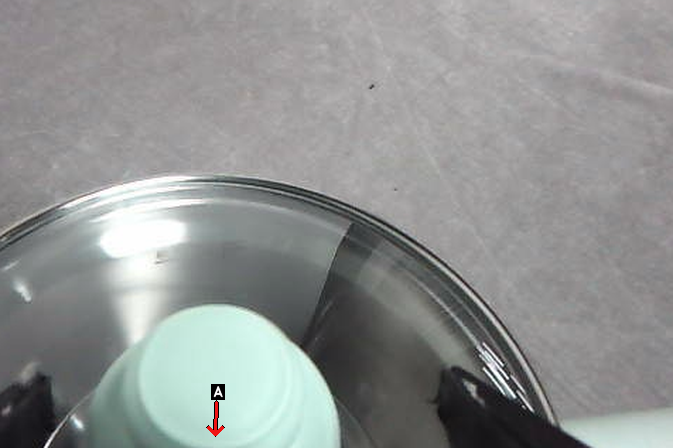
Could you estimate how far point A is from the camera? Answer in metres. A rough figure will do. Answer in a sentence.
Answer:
In this image, the depth of point A is roughly 0.10 m.
